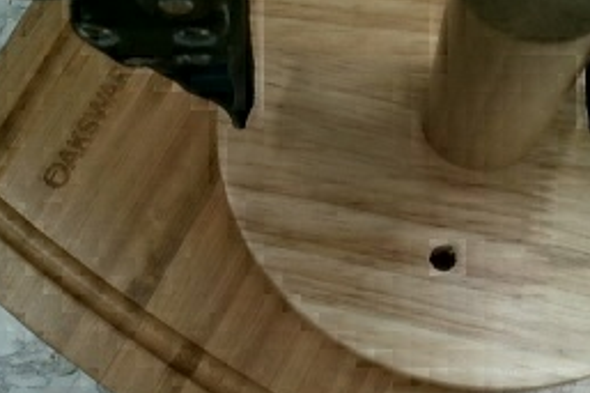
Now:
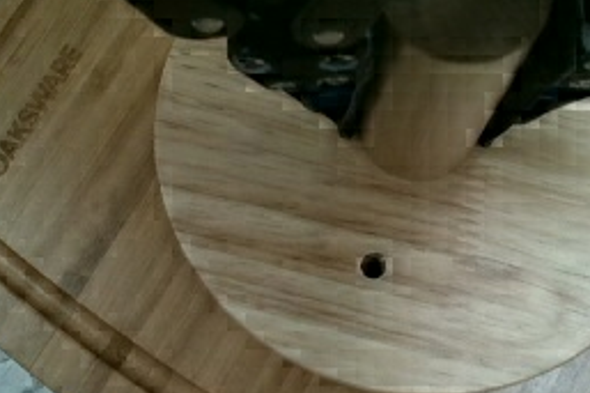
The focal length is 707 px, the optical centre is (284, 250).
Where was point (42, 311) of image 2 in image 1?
[110, 321]
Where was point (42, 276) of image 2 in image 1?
[108, 286]
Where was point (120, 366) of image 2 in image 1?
[193, 375]
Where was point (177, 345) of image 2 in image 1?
[251, 350]
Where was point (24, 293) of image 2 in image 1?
[90, 302]
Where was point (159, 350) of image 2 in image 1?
[232, 356]
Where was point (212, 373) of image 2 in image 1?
[288, 378]
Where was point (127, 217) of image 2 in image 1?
[192, 222]
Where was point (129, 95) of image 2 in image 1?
[188, 99]
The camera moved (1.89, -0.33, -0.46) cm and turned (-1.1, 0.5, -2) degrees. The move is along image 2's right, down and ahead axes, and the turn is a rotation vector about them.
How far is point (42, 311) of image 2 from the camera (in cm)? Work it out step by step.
Match in image 1: (110, 321)
Lens distortion: small
Corrected for the turn = (110, 321) rotated by (1.1, -0.5, 2) degrees = (102, 301)
Shift in x = 102 − 42 = 60 px
Pixels from centre = 102 − 284 = -182 px
Depth = (focal length × move right − pixels from centre × move ahead) / shift = (707 × 1.89 − (-182) × (-0.46)) / 60 = (1336.23 − 83.72) / 60 = 1252.51 / 60 = 20.9 cm
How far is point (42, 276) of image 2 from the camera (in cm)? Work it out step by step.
Match in image 1: (108, 286)
Lens distortion: small
Corrected for the turn = (108, 286) rotated by (1.1, -0.5, 2) degrees = (101, 266)
Shift in x = 101 − 42 = 59 px
Pixels from centre = 101 − 284 = -183 px
Depth = (focal length × move right − pixels from centre × move ahead) / shift = (707 × 1.89 − (-183) × (-0.46)) / 59 = (1336.23 − 84.18) / 59 = 1252.05 / 59 = 21.2 cm
